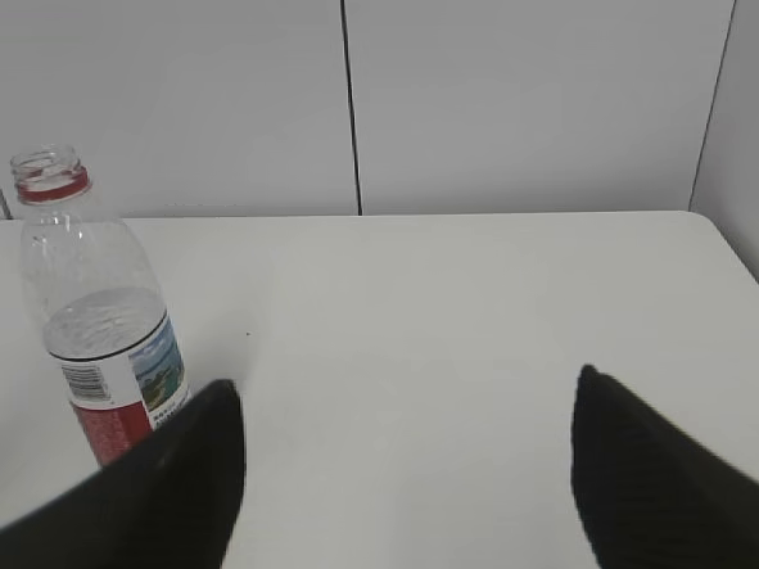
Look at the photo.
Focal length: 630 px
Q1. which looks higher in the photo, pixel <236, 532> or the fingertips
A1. The fingertips

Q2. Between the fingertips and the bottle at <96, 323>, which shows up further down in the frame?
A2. The fingertips

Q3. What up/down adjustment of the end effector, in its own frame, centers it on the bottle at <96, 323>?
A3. Down by 0.080 meters

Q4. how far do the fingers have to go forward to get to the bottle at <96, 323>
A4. 0.194 meters

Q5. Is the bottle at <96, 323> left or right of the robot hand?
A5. Left

